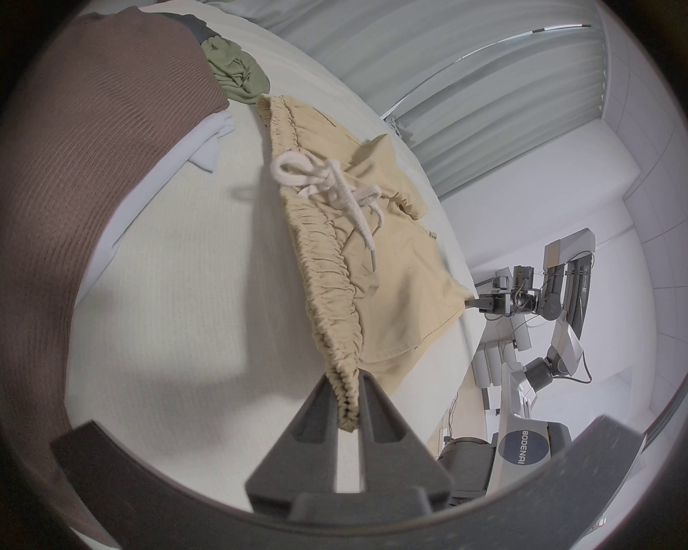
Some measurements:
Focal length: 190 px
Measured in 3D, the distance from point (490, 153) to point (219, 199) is 2.29 meters.
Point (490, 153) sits 1.34 meters from the camera.
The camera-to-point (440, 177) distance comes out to 1.66 meters.
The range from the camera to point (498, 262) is 1.97 meters.
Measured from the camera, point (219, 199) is 0.11 meters away.
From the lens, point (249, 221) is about 0.12 meters away.
